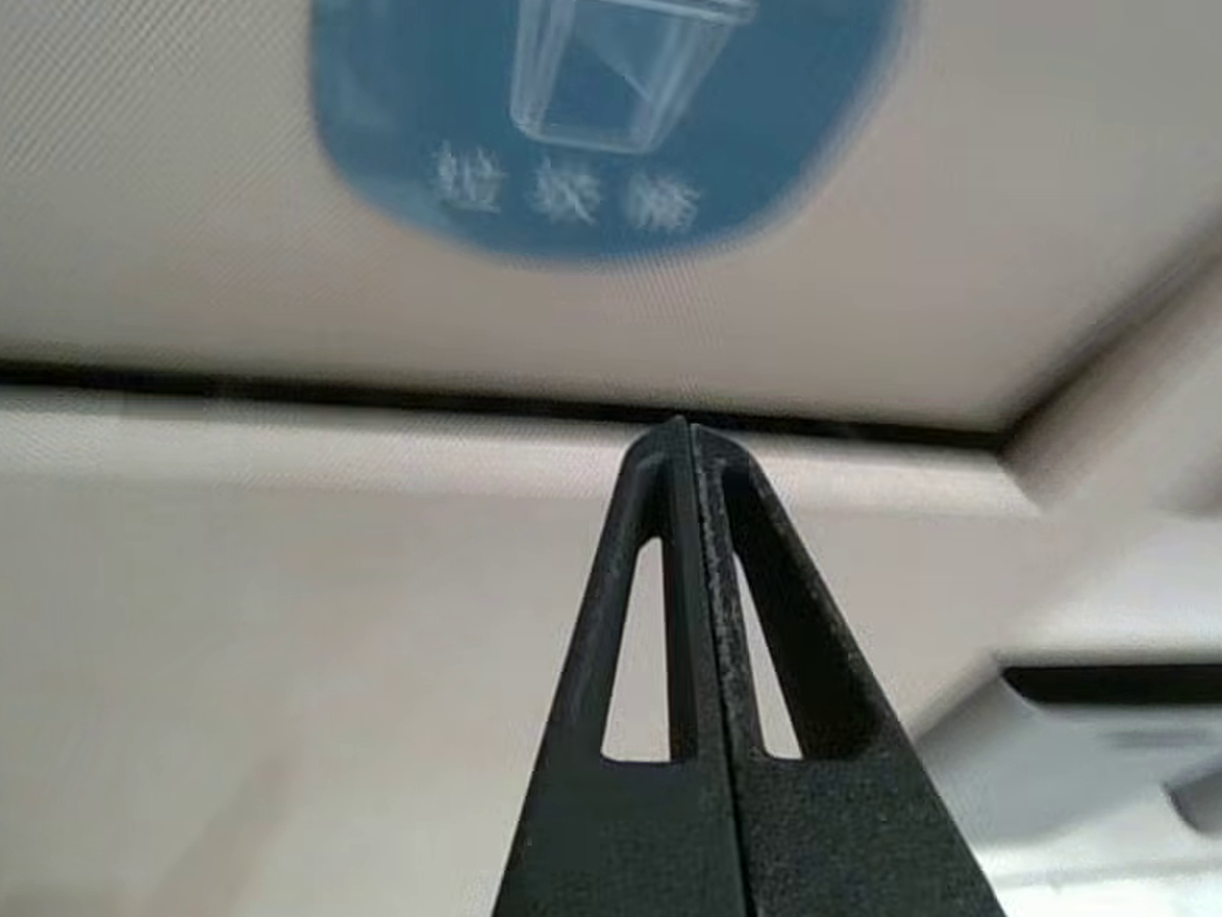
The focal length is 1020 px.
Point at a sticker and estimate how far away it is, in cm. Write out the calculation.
Pixel: (590, 84)
Opposite edges: (312, 93), (864, 93)
Span in the image = 864 − 312 = 552 px
True span ≈ 9.3 cm
Distance from the camera = focal length × true span ÷ span in the image = 1020 × 9.3 ÷ 552 = 17.2 cm
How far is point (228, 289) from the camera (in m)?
0.190
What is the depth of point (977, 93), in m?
0.179
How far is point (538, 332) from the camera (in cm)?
21.5
